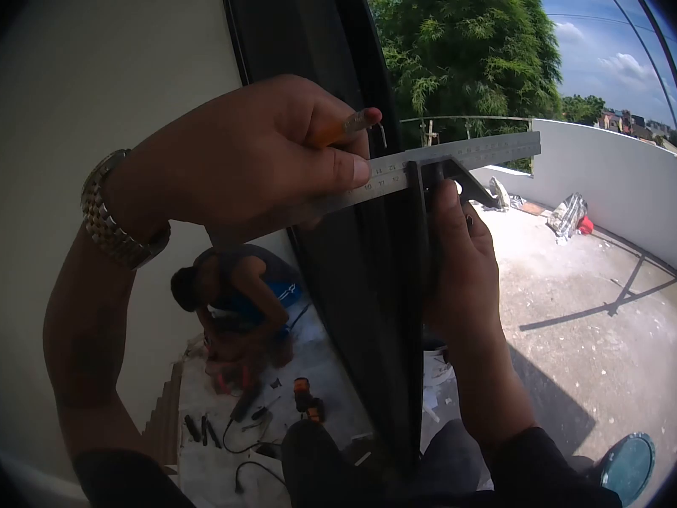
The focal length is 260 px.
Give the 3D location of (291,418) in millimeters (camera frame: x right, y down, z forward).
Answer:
(-214, 747, 992)

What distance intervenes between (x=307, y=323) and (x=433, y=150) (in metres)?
1.508

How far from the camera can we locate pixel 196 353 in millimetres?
1478

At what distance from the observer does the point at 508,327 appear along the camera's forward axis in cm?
125.1

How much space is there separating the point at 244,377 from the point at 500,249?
205.2 cm

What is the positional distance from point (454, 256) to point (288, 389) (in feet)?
4.087

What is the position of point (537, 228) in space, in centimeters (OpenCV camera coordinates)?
(195.6, -25.1, 199.3)

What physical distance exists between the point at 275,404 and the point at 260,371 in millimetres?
209

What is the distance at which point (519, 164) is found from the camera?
12.174 feet

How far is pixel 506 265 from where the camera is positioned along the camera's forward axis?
1683mm

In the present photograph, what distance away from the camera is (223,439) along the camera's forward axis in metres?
0.911

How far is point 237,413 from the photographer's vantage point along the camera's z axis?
1.044m

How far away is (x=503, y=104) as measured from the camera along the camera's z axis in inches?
127.26

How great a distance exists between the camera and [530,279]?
4.854 ft

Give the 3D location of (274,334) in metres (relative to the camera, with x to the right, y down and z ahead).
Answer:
(-0.336, 0.419, 1.284)

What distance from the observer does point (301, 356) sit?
1348 mm
